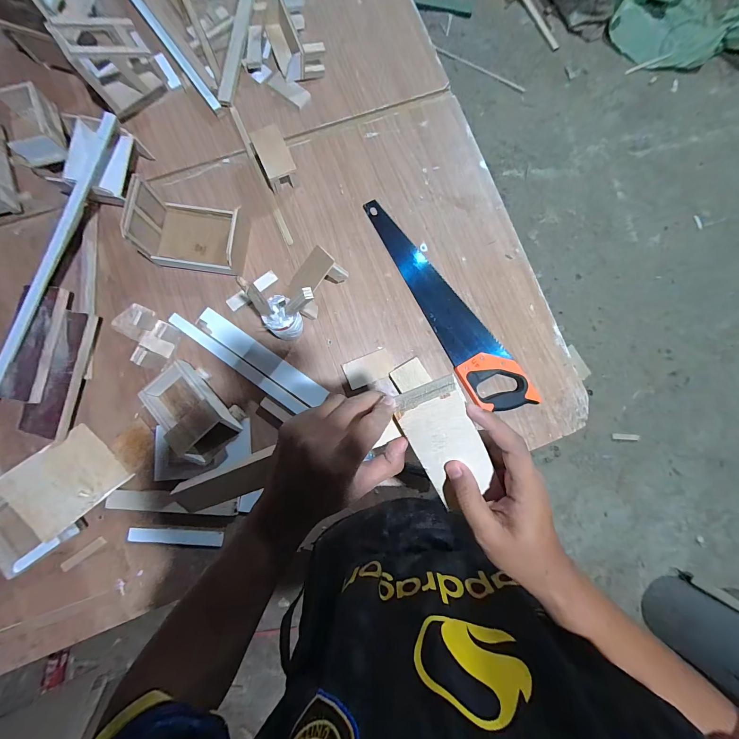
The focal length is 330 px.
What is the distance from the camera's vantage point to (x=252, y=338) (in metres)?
0.654

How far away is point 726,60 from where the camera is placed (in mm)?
1599

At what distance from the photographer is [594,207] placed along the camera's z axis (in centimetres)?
151.8

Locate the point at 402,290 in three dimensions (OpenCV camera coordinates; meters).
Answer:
(0.069, -0.162, 0.676)

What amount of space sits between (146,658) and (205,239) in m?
0.635

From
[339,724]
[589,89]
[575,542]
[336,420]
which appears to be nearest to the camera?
[339,724]

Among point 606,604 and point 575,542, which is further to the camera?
point 575,542

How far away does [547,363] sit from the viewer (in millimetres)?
675

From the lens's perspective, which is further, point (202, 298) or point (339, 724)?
point (202, 298)

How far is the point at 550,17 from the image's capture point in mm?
1585

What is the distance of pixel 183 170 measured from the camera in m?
0.694

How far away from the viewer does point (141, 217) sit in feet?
1.893

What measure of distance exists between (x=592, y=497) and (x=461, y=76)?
201.0cm

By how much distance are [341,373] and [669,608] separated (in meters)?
1.640

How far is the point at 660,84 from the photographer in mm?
1573

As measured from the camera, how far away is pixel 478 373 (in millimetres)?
650

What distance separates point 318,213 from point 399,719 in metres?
0.736

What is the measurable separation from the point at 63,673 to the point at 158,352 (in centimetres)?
129.5

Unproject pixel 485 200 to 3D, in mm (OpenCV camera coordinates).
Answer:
(249, -364, 706)

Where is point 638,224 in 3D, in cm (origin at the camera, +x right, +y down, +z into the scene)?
(126.2, -68.1, 153.9)

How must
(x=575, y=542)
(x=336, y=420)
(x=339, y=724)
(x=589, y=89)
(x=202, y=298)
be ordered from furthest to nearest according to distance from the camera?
(x=589, y=89)
(x=575, y=542)
(x=202, y=298)
(x=336, y=420)
(x=339, y=724)

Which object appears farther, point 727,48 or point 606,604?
point 727,48

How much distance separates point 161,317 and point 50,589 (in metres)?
0.513
